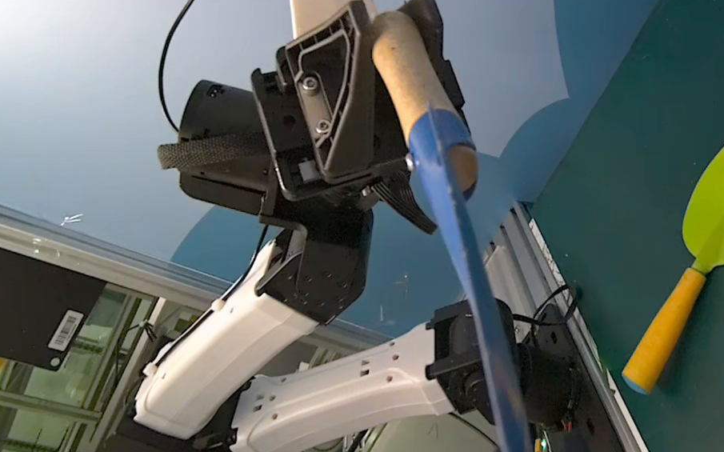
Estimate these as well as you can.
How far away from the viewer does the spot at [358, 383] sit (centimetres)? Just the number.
50.8
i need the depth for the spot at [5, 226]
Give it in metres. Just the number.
0.813
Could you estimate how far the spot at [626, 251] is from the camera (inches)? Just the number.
19.4
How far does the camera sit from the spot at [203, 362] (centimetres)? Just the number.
49.6
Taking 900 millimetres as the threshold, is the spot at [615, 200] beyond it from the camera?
no
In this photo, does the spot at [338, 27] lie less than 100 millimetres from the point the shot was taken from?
no
